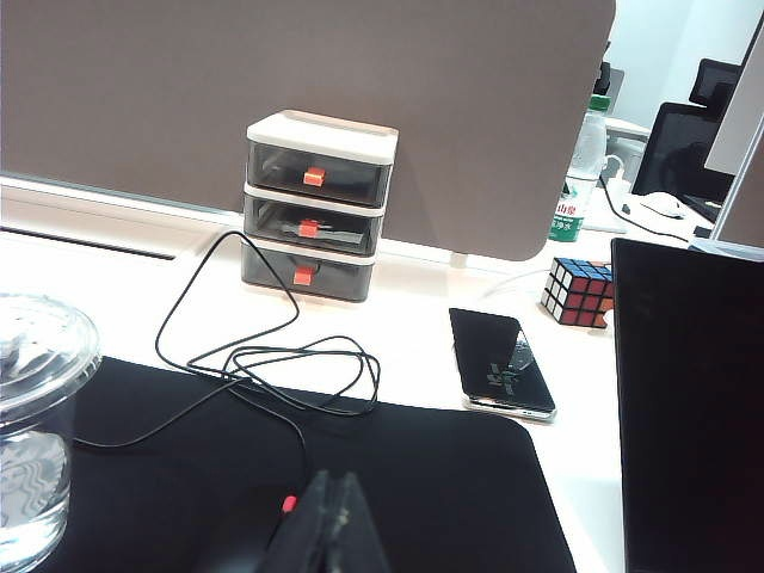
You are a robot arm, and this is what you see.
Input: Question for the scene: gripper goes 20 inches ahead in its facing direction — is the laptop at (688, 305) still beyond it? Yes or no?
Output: no
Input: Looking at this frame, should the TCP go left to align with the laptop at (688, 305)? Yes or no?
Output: no
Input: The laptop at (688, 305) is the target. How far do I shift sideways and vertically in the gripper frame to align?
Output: 7.1 inches to the right; 3.7 inches down
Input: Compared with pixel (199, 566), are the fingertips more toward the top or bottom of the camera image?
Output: top
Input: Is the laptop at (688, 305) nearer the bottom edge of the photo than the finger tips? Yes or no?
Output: no
